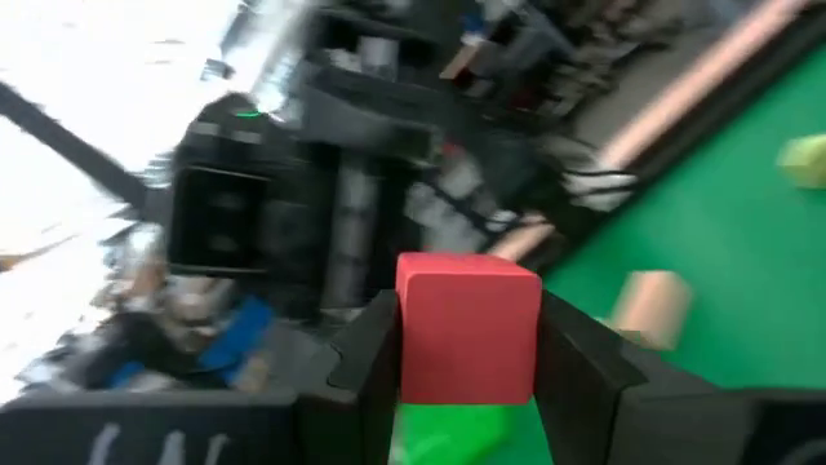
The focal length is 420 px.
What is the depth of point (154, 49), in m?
2.946
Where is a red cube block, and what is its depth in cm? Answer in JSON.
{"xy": [467, 328], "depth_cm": 9.0}
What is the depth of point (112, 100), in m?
2.876
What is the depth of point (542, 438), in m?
0.374
